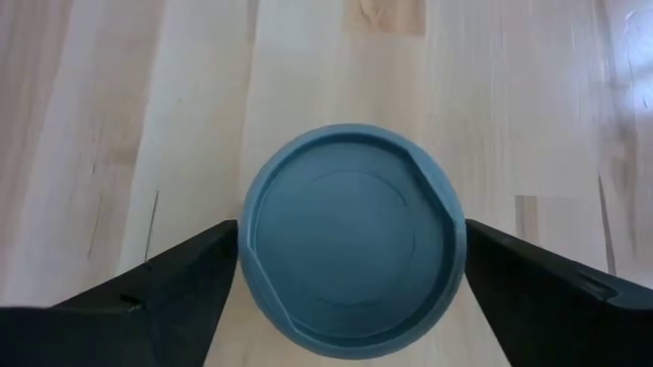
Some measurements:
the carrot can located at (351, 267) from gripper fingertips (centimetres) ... 2
